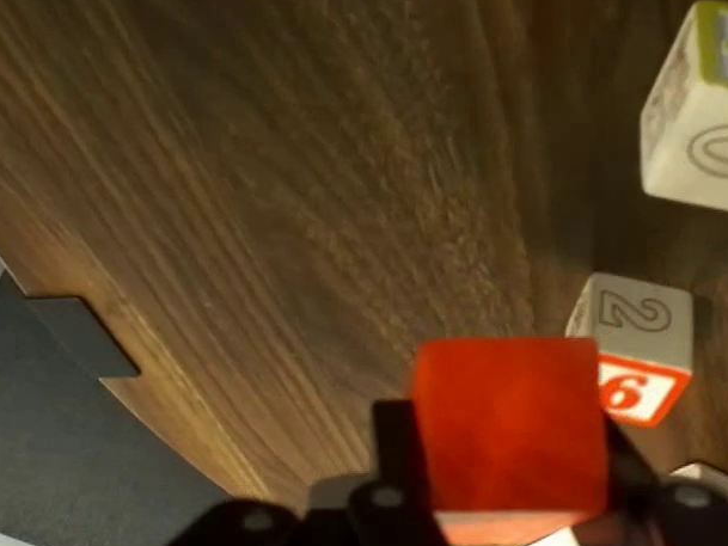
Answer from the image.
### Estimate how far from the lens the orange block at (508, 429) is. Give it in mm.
150 millimetres

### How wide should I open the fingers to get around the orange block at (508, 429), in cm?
3 centimetres

